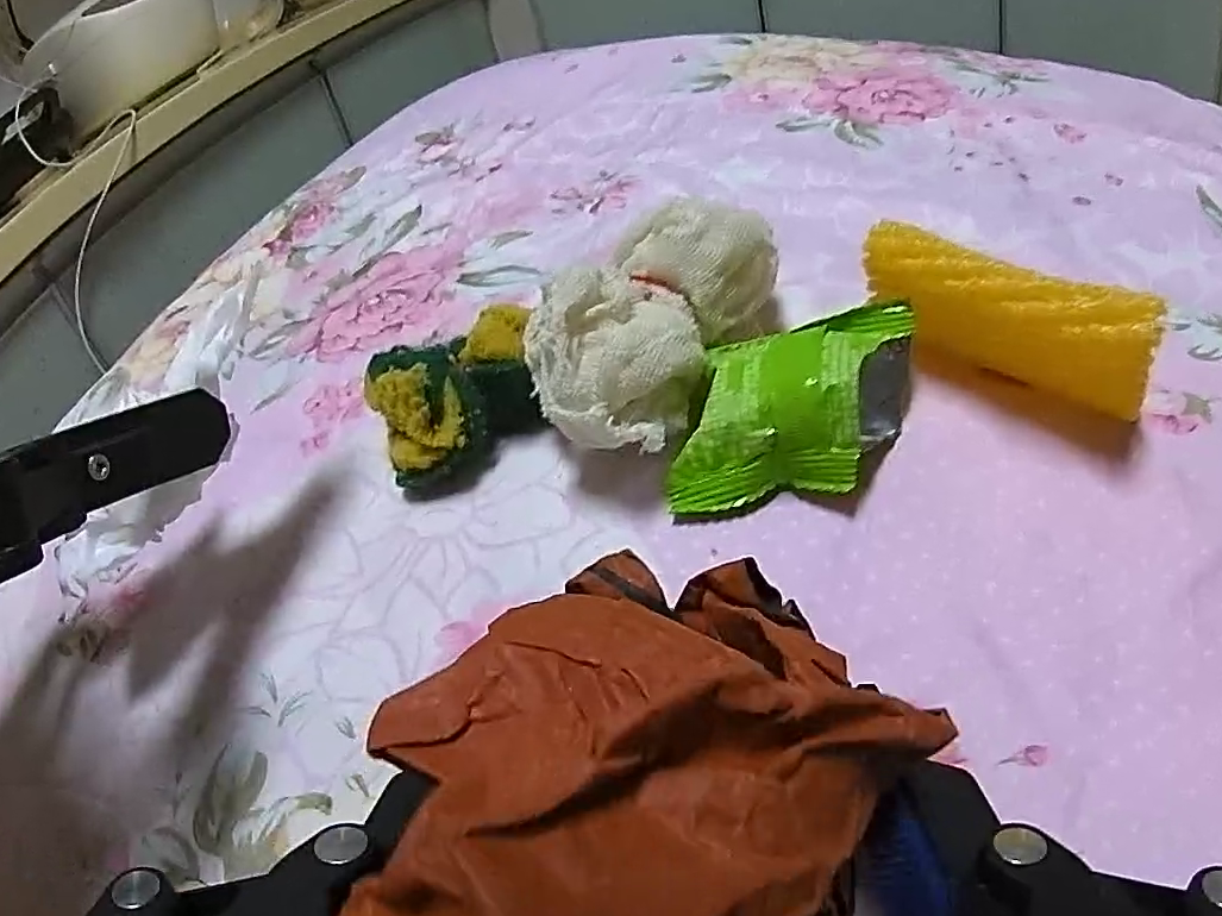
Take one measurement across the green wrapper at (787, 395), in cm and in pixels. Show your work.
Real size: about 3.9 cm
Edges: (776, 333), (806, 496)
Size in the image = sqrt((806 - 776)^2 + (496 - 333)^2) = 166 px
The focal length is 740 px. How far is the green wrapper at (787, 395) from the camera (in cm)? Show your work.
Distance = focal length * real size / size in the image = 740 * 3.9 / 166 = 17.4 cm
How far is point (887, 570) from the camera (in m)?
0.154
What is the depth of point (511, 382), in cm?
18.5
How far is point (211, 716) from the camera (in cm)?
15.4
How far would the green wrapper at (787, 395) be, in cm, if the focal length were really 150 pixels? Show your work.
Distance = focal length * real size / size in the image = 150 * 3.9 / 166 = 3.5 cm
